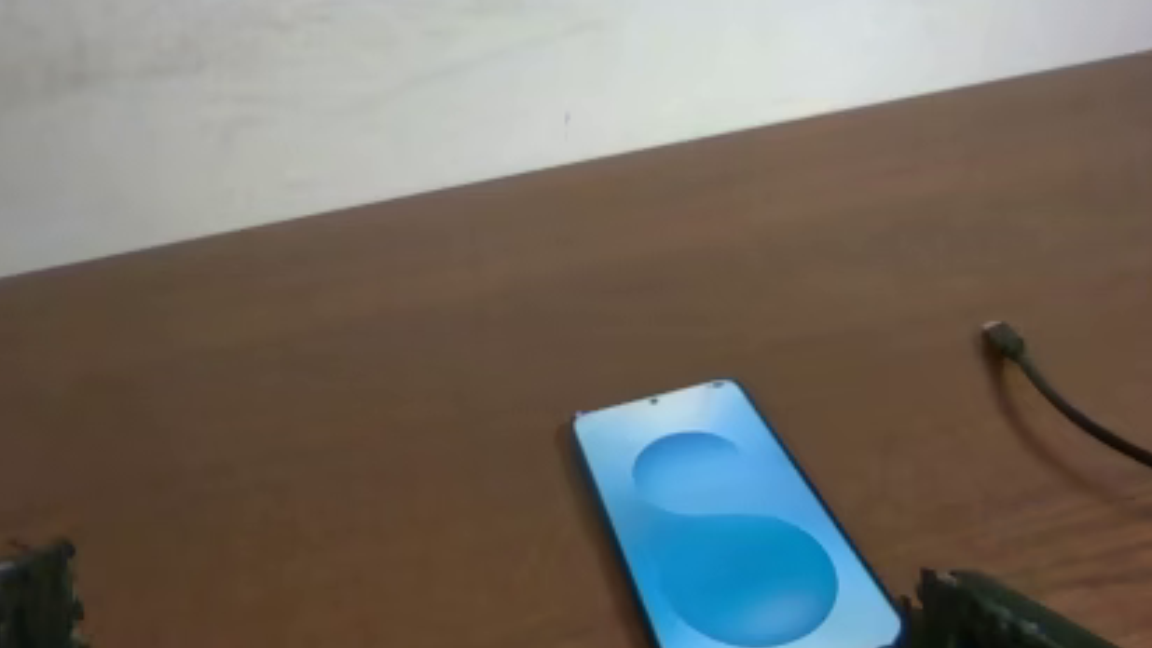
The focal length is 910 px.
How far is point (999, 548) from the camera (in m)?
0.303
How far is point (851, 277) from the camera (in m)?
0.459
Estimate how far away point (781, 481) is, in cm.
33.2
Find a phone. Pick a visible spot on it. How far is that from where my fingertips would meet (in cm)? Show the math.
Where the fingertips would meet: at (501, 611), depth ≈ 9.5 cm
Phone: at (773, 618), depth ≈ 28.4 cm
Forward = object depth - fingertip depth = 28.4 - 9.5 = 18.9 cm
Right of the fingertips ≈ 8.3 cm
Down from the fingertips ≈ 7.0 cm
Total distance = √(forward² + right² + down²) = √(18.9² + 8.3² + 7.0²) = 21.8 cm
